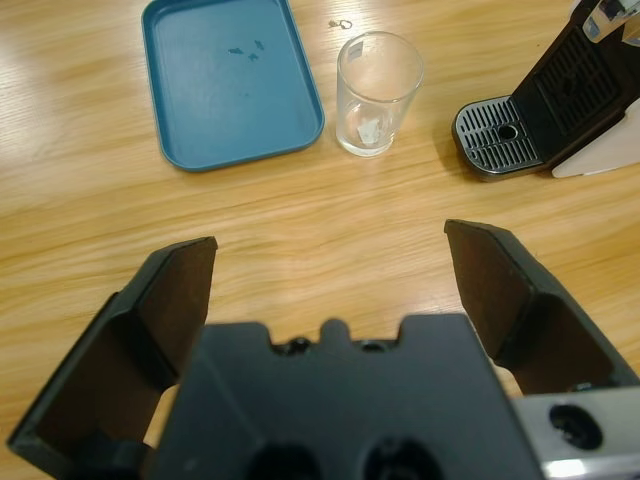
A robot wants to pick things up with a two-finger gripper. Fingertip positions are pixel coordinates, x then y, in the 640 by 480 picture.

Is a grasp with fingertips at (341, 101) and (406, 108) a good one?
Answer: No

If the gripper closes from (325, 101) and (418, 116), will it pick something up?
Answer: Yes

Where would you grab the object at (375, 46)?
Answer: [[325, 92], [417, 115]]

